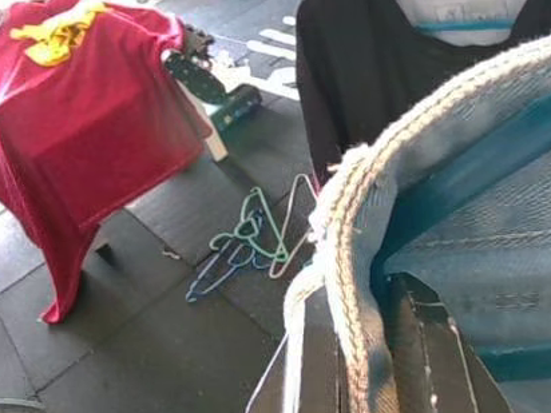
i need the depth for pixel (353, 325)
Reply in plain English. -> Around 7.6 cm.
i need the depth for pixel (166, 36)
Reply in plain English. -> Around 131.0 cm.
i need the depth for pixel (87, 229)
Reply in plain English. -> Around 125.4 cm.
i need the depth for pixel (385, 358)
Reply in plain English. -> Around 7.8 cm.
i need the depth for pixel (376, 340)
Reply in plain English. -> Around 7.8 cm.
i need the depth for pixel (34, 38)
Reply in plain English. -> Around 139.1 cm.
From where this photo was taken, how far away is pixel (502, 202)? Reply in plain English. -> Pixel (502, 202) sits about 11.1 cm away.
